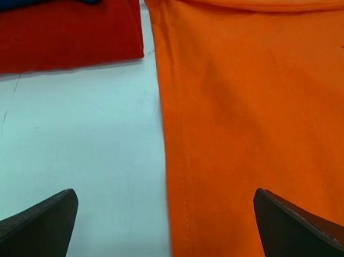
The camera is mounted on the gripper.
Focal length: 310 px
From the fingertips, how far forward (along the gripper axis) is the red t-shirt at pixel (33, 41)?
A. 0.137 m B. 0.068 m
A. 0.137 m
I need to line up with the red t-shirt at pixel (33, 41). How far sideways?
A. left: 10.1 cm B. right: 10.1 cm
A. left: 10.1 cm
